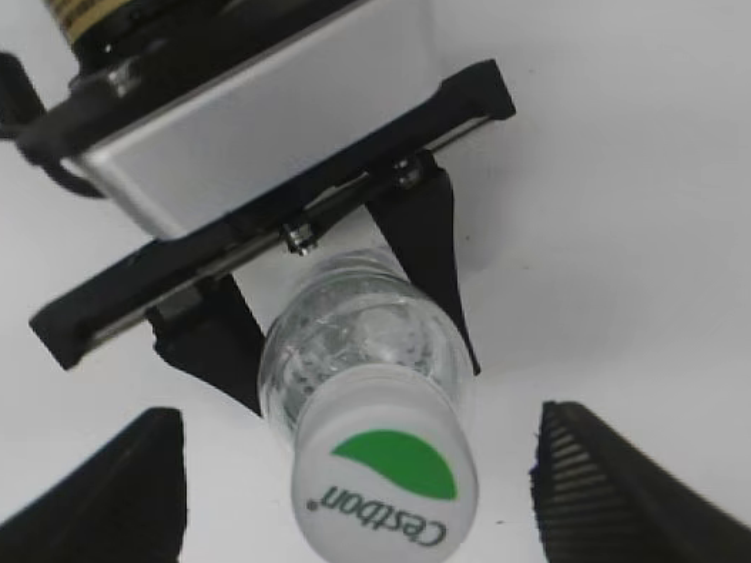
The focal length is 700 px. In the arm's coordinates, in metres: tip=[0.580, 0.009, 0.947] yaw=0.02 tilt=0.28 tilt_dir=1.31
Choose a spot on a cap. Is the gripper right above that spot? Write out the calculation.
Cap: at (384, 492)
Spot straight below the gripper: (365, 458)
Error right in the image ≈ 0.001 m
Error up in the image ≈ 0.000 m
Image right, in the arm's axes = (cos(yaw), sin(yaw)) = (cos(0.02), sin(0.02)) = (1.000, 0.020)
Image up, in the arm's axes = (-sin(yaw), cos(yaw)) = (-0.020, 1.000)
Move = error right × image right + error up × image up = 0.001 × (1.000, 0.020) + 0.000 × (-0.020, 1.000) = (0.001, 0.000) m
Target = tip + move = (0.580, 0.009) + (0.001, 0.000) = (0.581, 0.009) m
Distance to move = √(0.001² + 0.000²) = 0.001 m
Lined up (within 0.02 m)? 0.001 < 0.02, so yes
